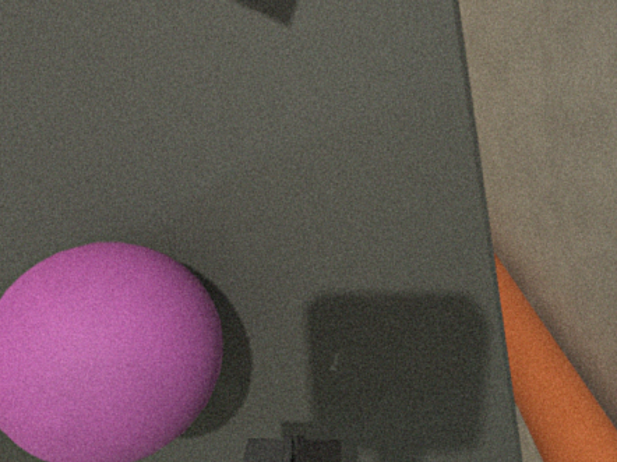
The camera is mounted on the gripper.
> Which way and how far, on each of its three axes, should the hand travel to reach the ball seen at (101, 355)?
1.5in to the left, then 1.6in up, then 0.5in back
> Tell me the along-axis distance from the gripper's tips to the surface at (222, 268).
1.4in
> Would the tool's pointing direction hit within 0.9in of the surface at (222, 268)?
No
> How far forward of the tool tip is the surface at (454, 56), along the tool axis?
1.4in
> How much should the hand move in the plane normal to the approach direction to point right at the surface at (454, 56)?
1.6in to the right, then 3.8in up
